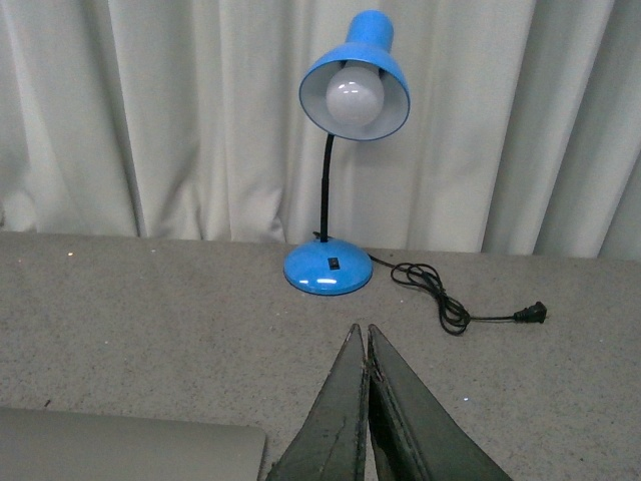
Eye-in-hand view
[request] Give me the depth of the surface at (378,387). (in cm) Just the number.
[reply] 8.1
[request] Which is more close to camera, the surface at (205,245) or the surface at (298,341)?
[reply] surface at (298,341)
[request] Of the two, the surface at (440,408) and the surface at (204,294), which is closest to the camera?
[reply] surface at (440,408)
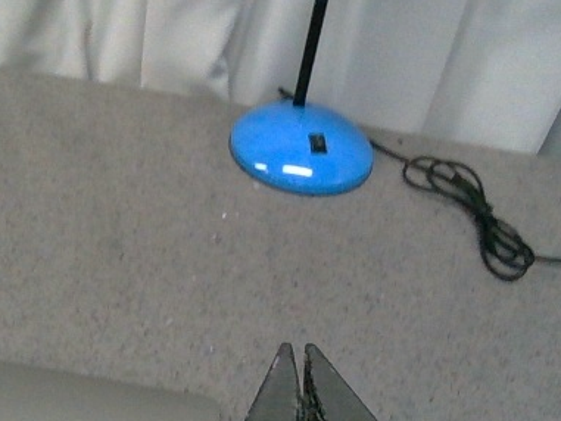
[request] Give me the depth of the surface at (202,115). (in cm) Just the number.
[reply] 59.0
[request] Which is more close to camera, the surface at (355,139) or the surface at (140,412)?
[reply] surface at (140,412)
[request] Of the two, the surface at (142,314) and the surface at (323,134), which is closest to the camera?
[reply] surface at (142,314)
